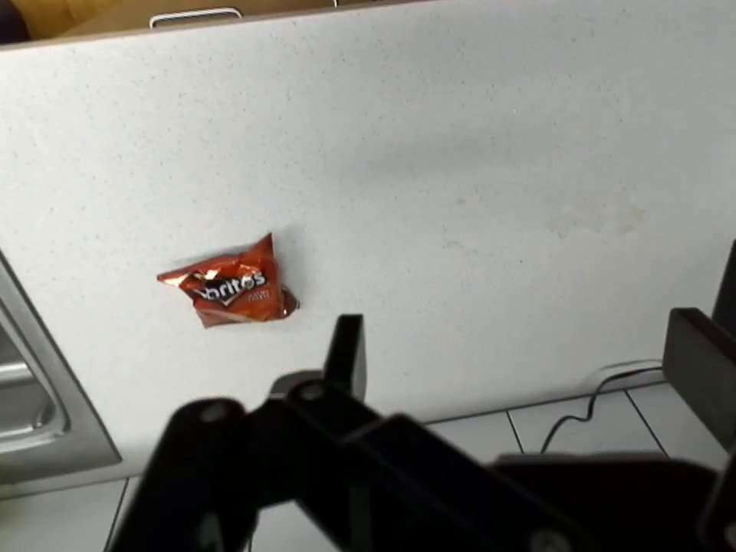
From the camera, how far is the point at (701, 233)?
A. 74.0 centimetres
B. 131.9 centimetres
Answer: A
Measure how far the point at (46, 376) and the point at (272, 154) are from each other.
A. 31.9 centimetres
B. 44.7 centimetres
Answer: B
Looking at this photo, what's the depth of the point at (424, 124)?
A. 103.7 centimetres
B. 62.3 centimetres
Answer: B
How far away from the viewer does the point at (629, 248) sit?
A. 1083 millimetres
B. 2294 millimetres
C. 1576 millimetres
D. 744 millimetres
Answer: D
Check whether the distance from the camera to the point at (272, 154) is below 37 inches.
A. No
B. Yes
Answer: B
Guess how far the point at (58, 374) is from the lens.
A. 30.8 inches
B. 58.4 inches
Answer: A
